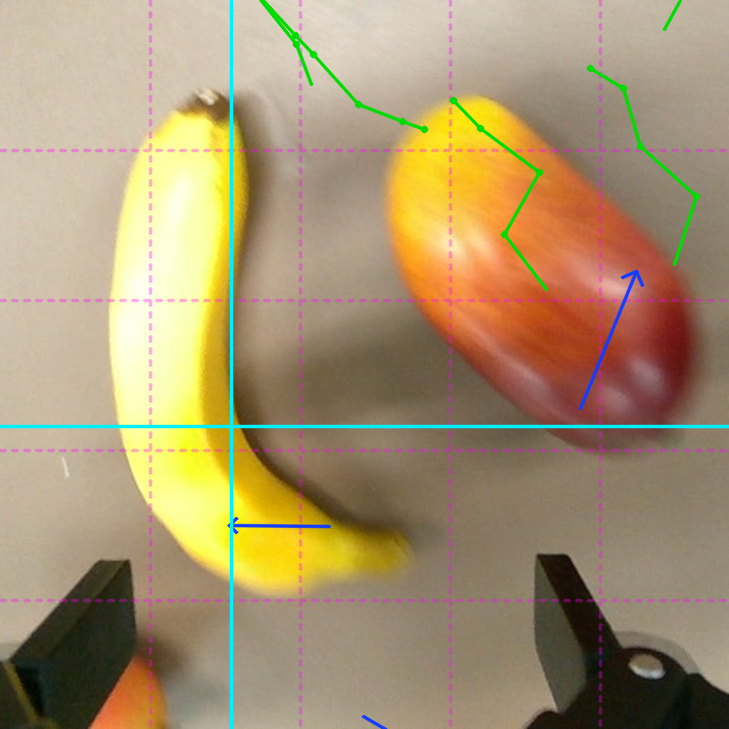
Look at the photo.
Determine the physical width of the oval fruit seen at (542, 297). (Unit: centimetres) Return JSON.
{"value_cm": 5.9}
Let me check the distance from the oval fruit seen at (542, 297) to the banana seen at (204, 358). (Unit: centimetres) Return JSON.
{"value_cm": 11.4}
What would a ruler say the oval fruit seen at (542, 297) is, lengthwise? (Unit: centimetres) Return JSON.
{"value_cm": 11.2}
